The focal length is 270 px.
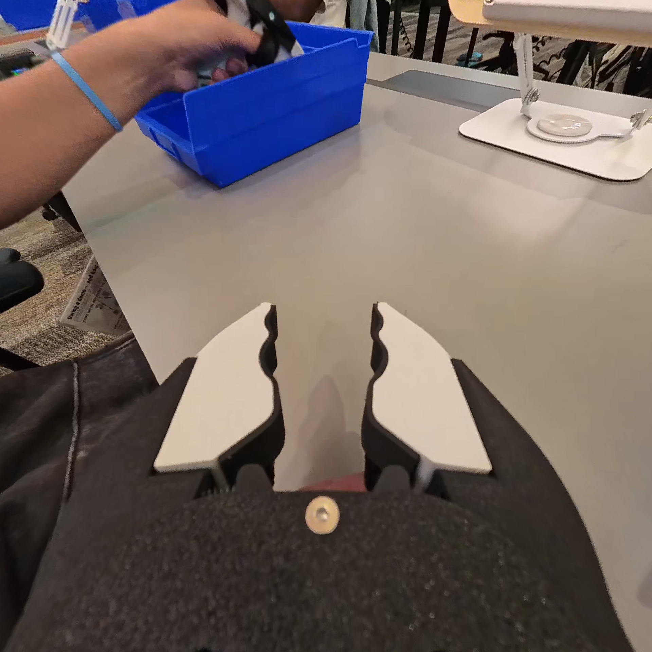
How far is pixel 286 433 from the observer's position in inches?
7.01

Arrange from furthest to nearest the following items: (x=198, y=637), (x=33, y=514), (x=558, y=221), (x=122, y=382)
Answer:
(x=122, y=382) → (x=558, y=221) → (x=33, y=514) → (x=198, y=637)

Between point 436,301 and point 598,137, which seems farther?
point 598,137

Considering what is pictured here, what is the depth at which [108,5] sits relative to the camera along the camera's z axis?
1005mm

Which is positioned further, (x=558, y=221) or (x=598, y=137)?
(x=598, y=137)

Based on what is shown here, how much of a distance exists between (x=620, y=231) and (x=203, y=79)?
48.9cm

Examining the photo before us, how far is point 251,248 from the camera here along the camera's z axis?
289mm

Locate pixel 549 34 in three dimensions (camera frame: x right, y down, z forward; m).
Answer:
(0.222, -0.289, 0.271)

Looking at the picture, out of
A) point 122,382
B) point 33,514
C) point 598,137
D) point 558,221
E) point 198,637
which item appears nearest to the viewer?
point 198,637

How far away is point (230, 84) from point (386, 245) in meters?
0.24

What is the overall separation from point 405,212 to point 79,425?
39.5 centimetres

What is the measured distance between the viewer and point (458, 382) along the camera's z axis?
8.3 cm

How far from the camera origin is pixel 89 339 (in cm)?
114.8

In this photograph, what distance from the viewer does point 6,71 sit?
0.58 m

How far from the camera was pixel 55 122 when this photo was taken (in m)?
0.27

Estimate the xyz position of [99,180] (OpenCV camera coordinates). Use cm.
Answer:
(-33.6, -21.7, 40.6)

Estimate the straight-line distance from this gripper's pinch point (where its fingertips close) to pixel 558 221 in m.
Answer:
0.28

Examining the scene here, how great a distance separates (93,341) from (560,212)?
1.49 metres

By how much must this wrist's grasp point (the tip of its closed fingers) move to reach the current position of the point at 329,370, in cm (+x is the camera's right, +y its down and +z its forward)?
(0.4, 4.2, 5.8)

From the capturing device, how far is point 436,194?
320 mm

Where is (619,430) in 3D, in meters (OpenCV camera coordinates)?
(0.175, 0.062, 0.163)

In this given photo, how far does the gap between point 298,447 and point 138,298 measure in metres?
0.21

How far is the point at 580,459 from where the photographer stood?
15.7 cm

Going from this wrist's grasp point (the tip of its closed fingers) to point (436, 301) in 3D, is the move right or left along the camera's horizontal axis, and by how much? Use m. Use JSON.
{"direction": "right", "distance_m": 0.094}

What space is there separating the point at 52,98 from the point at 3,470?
0.33 metres

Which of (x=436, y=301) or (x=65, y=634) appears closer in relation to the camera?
(x=65, y=634)

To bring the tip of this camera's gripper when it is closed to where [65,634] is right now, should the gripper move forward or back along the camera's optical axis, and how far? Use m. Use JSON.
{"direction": "back", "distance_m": 0.106}
